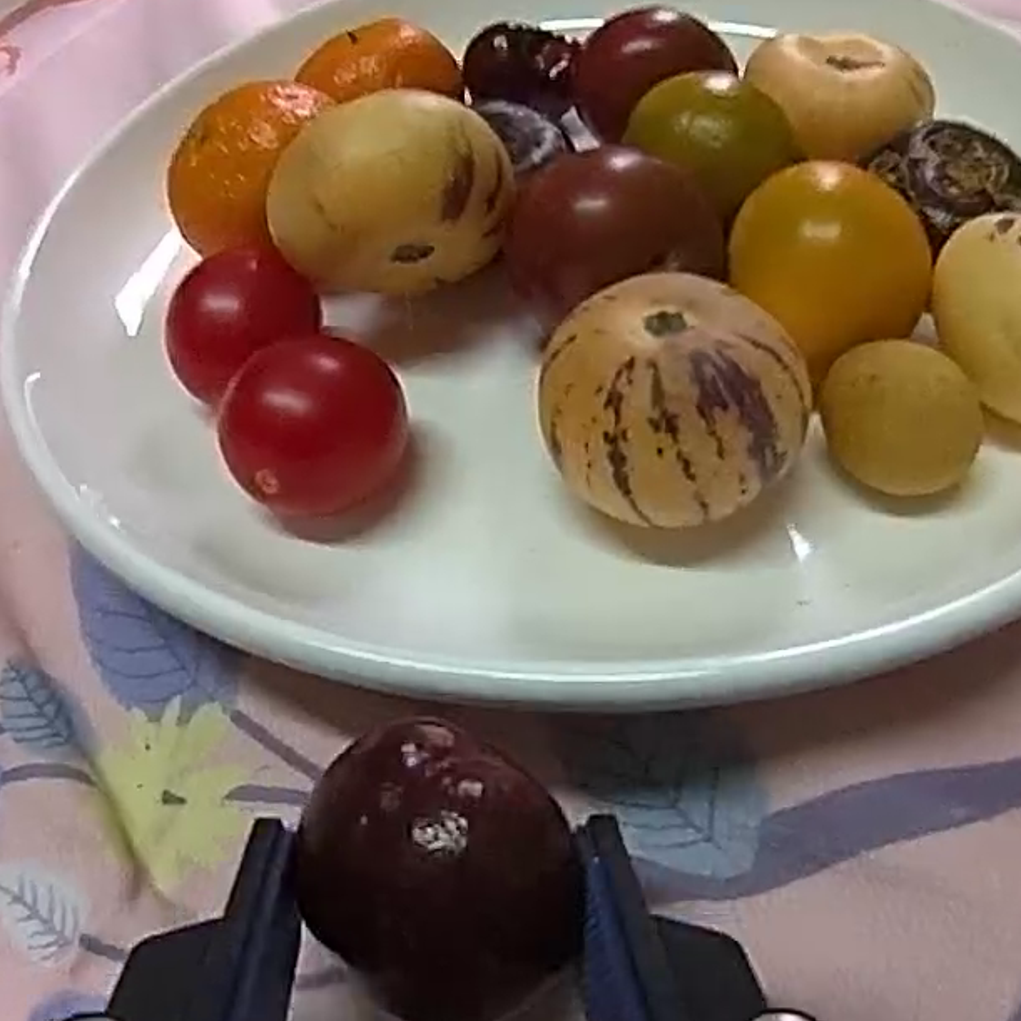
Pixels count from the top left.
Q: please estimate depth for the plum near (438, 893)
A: Approx. 10.7 centimetres
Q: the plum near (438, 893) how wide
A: Approx. 3.6 centimetres
